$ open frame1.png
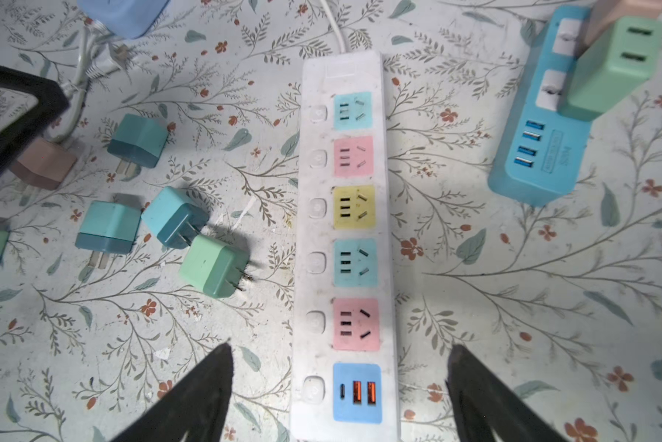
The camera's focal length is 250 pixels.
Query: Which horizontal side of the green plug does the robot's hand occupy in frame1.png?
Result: right
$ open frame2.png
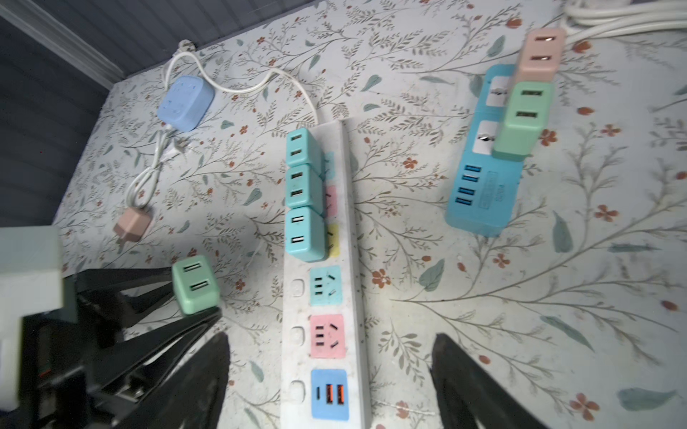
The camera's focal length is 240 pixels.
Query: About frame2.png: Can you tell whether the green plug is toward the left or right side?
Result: right
